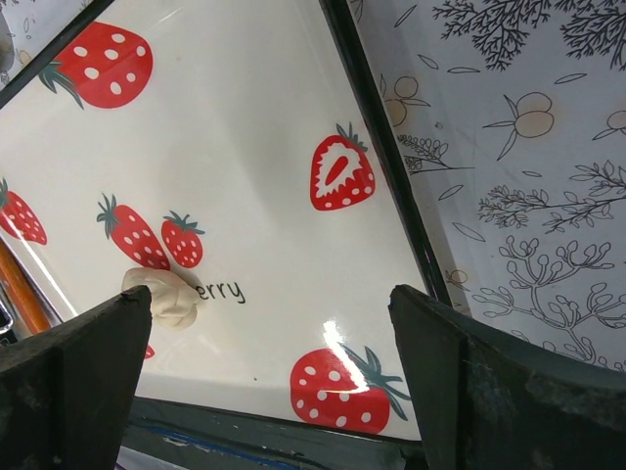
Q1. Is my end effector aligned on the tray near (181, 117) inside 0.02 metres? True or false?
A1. false

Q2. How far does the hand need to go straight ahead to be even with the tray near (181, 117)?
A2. around 98 millimetres

